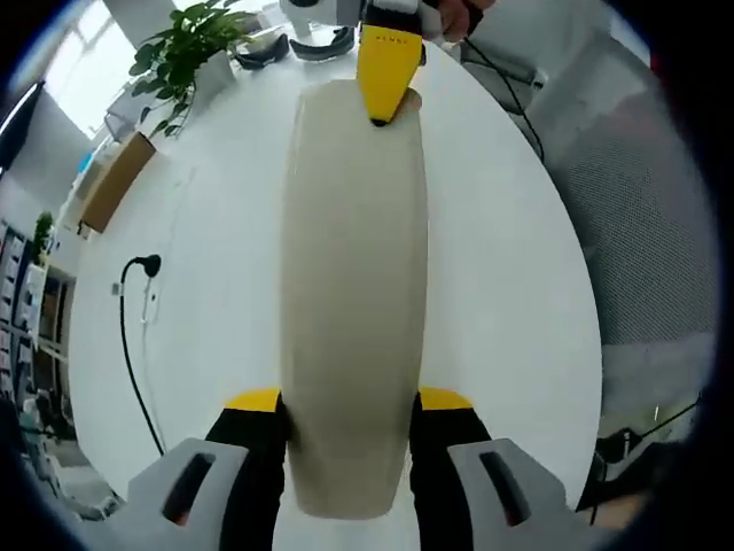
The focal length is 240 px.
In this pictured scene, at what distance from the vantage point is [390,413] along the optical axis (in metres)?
0.083

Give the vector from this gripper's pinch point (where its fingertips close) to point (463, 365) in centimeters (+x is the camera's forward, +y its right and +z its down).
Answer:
(6.7, 9.6, 2.8)

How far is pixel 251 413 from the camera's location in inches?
3.06

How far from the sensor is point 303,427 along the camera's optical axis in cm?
8.4

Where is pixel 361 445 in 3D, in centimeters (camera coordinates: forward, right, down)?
(8.3, 0.1, 7.0)

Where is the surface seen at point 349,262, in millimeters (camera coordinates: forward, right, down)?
(85, -3, -5)

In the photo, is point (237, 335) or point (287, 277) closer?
point (287, 277)

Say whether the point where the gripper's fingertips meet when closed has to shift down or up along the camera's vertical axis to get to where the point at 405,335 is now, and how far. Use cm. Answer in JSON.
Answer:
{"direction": "up", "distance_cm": 2.9}

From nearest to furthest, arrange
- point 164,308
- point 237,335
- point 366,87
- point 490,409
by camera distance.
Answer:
point 366,87 < point 490,409 < point 237,335 < point 164,308

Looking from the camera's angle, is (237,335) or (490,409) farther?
(237,335)

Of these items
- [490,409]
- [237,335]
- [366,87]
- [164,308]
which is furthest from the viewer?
[164,308]

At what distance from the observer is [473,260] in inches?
8.65

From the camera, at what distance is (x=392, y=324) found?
85mm

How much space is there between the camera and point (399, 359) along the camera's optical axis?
85 millimetres

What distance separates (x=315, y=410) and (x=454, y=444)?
5.3 centimetres

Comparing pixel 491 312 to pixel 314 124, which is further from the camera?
pixel 491 312

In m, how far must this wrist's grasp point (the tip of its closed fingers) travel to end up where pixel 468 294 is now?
0.140

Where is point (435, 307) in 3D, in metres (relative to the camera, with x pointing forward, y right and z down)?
(0.212, 0.070, 0.027)

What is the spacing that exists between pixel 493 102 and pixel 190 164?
1.921 feet

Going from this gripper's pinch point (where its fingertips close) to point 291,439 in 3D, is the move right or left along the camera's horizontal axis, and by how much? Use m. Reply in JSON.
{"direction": "left", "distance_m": 0.026}

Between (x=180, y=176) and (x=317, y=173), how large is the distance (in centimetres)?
46.4

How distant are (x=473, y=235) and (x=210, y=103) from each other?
751 millimetres

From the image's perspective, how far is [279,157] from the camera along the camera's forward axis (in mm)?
309

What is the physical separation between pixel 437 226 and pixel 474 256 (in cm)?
4.9

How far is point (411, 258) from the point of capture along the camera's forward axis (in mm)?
86

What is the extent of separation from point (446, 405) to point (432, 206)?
21.0 cm

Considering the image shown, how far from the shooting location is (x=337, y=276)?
8.5cm
